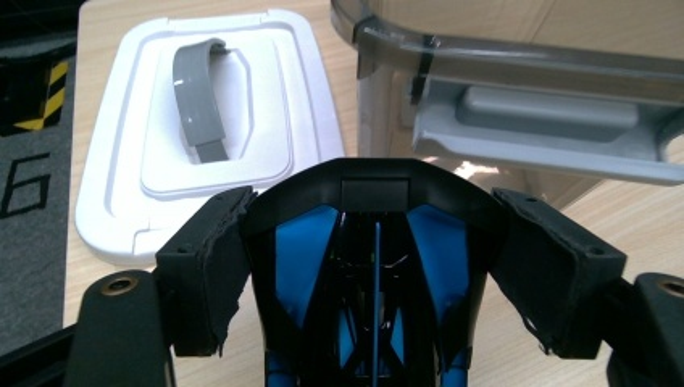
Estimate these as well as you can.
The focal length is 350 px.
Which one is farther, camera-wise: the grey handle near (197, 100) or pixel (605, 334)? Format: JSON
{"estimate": "grey handle near (197, 100)"}

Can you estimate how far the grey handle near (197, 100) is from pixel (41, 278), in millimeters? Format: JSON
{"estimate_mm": 902}

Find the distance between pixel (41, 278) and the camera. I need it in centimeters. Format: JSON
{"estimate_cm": 82.3}

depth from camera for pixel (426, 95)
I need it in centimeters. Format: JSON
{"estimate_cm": 12.7}

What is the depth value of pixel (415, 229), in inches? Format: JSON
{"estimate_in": 3.2}

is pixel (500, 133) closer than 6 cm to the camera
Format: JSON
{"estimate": false}

